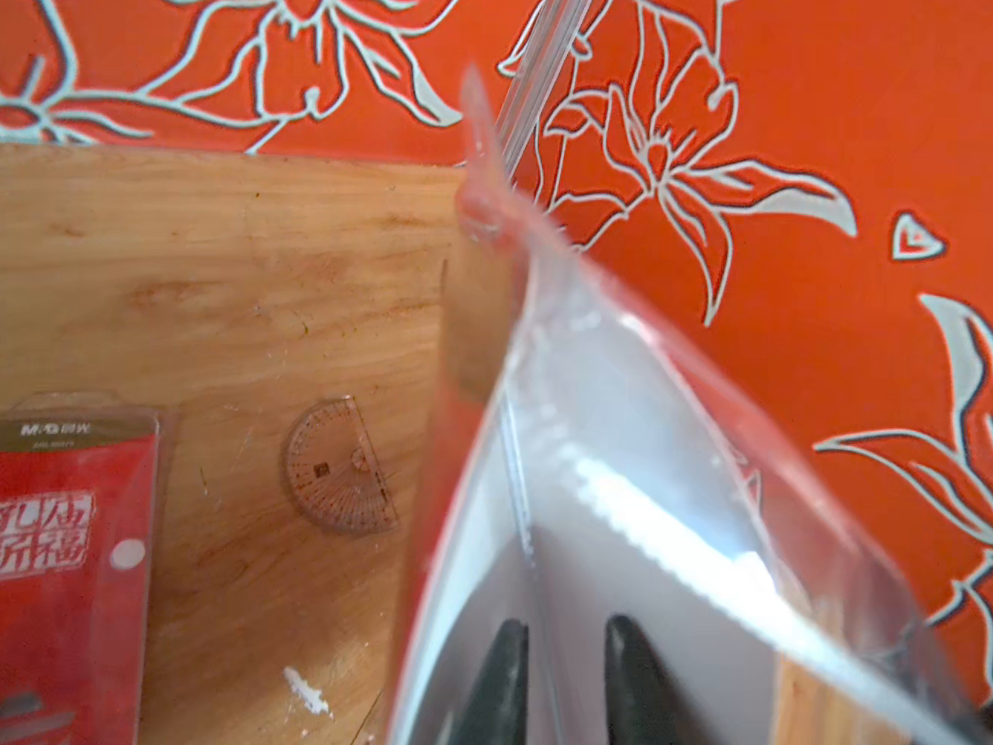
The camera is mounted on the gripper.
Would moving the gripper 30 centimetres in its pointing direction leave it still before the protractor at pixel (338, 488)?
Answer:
no
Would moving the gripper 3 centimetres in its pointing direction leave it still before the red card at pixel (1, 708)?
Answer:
yes
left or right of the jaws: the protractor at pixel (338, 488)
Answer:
left
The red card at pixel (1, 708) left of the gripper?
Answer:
yes
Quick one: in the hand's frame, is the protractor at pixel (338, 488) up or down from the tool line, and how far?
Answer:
12.2 centimetres down
